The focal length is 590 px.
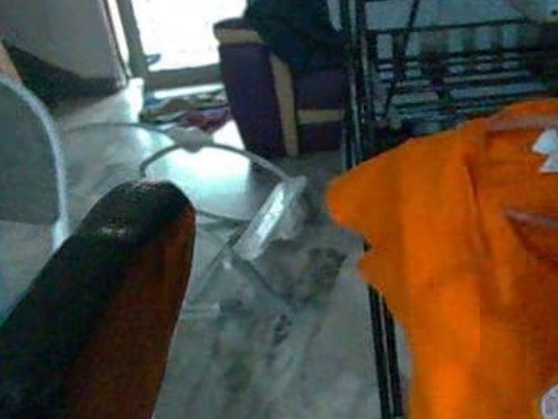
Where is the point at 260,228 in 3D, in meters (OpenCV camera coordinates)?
(-0.037, 0.038, 1.282)

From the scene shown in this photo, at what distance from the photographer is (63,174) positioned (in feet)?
2.282

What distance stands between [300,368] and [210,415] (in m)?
0.186

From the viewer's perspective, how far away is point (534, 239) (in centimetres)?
36.3

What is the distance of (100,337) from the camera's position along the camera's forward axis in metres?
0.068

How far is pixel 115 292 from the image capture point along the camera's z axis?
0.072m

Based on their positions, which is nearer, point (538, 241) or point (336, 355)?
point (538, 241)

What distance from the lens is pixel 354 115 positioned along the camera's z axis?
89.2 centimetres

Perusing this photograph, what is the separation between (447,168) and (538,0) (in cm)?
13.8

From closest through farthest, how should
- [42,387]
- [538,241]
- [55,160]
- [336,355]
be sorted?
[42,387], [538,241], [55,160], [336,355]

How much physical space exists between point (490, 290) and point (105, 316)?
341 mm

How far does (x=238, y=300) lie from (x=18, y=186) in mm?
701

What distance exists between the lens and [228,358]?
3.922 ft

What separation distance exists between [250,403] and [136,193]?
1065 millimetres

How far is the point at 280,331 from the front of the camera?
49.14 inches

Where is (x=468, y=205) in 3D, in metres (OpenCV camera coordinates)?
(0.129, -0.003, 0.388)

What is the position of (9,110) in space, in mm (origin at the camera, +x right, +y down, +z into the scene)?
(-293, -109, 680)

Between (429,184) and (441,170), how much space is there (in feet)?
0.043

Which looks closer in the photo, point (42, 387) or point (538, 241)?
point (42, 387)

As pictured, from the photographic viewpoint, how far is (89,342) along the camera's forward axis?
66mm

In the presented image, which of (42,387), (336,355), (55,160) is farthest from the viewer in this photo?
(336,355)

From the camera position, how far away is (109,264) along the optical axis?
7.4cm
